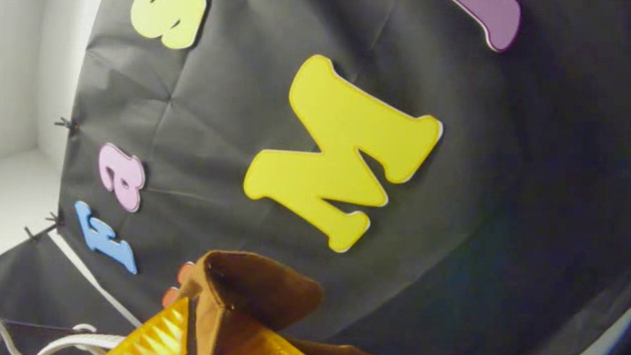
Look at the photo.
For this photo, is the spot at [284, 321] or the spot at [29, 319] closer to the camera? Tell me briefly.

The spot at [284, 321] is nearer the lens.

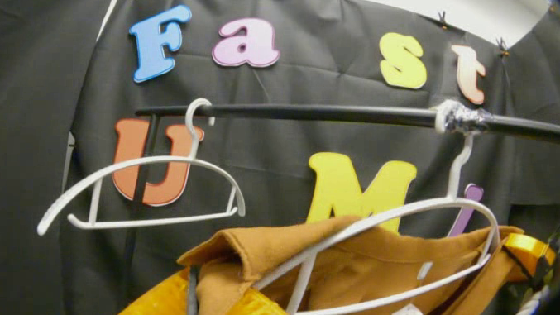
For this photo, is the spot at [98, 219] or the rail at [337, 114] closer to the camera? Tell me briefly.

The rail at [337, 114] is nearer the lens.

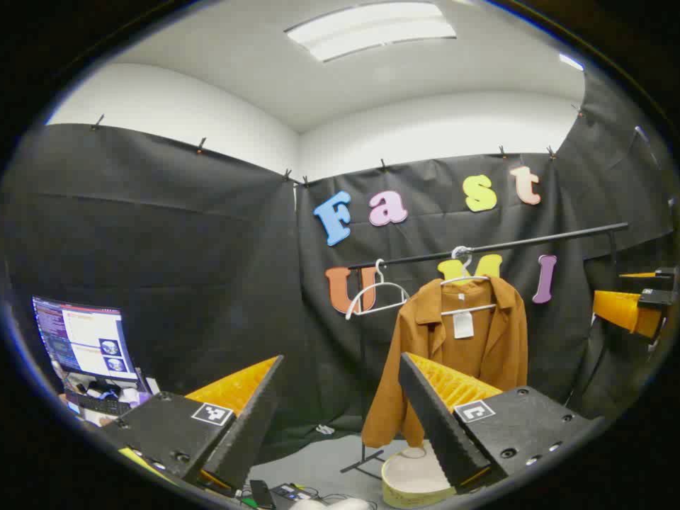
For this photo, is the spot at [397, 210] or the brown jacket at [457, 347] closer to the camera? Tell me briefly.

The brown jacket at [457, 347] is nearer the lens.

